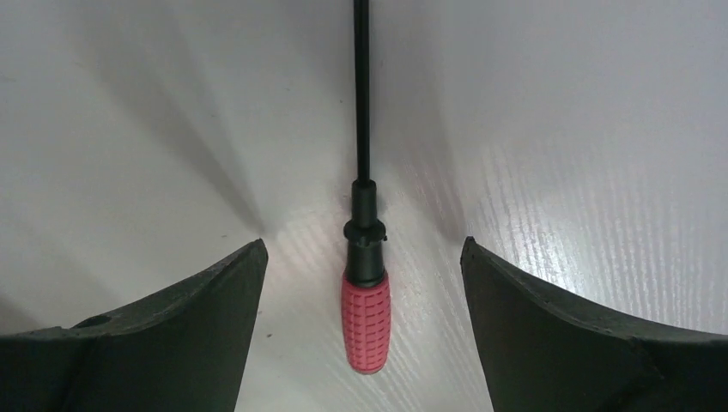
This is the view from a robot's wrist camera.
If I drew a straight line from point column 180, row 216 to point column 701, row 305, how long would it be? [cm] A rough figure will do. 24 centimeters
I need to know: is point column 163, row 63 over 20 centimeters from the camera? no
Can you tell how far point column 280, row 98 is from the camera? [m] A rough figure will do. 0.12 meters
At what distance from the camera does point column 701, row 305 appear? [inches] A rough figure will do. 7 inches
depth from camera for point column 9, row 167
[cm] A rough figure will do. 14 centimeters
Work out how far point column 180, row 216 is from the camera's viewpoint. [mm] 154 millimeters
